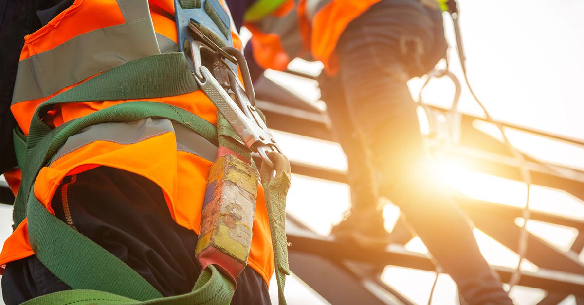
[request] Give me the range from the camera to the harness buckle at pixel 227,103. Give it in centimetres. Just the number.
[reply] 125
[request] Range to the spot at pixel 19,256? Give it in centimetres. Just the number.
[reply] 112
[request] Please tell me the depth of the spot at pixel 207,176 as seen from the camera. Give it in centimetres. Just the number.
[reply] 121
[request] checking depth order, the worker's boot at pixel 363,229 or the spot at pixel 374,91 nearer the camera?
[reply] spot at pixel 374,91
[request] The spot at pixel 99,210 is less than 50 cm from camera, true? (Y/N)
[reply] N
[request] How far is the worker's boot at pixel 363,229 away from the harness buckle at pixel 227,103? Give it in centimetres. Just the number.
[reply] 146
